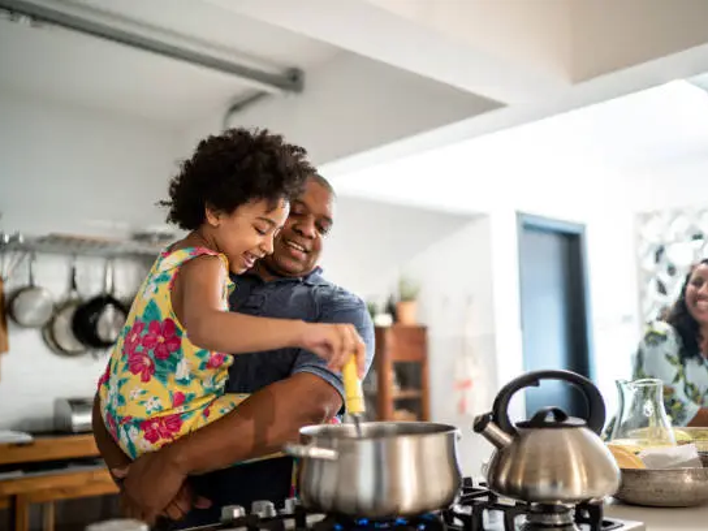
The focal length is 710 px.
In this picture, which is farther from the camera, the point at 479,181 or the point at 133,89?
the point at 479,181

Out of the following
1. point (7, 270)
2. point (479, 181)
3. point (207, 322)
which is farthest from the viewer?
point (479, 181)

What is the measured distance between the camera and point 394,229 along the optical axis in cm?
502

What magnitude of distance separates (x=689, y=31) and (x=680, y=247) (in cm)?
331

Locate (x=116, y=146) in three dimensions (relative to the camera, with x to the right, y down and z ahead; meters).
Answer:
(-1.35, -0.68, 4.08)

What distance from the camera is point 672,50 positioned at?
214 centimetres

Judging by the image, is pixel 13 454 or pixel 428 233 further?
pixel 428 233

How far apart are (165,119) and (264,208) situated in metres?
3.20

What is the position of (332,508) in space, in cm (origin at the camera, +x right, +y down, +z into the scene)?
(-3, 30, 87)

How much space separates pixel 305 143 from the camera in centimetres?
343

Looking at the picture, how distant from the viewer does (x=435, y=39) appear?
213cm

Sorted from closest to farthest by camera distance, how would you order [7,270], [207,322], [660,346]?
[207,322], [660,346], [7,270]

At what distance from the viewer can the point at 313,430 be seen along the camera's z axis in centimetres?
97

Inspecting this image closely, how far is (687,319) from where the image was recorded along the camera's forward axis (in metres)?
2.83

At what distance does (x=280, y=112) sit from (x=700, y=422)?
2399 mm

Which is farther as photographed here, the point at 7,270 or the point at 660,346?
the point at 7,270

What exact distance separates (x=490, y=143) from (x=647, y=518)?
316 cm

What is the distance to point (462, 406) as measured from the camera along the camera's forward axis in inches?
177

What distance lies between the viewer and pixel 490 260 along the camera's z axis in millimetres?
4524

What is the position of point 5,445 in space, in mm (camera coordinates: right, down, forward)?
(-1485, 769, 3065)

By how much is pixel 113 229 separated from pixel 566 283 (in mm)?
3159

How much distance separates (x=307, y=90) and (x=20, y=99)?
61.9 inches

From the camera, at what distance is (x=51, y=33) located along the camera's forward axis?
117 inches
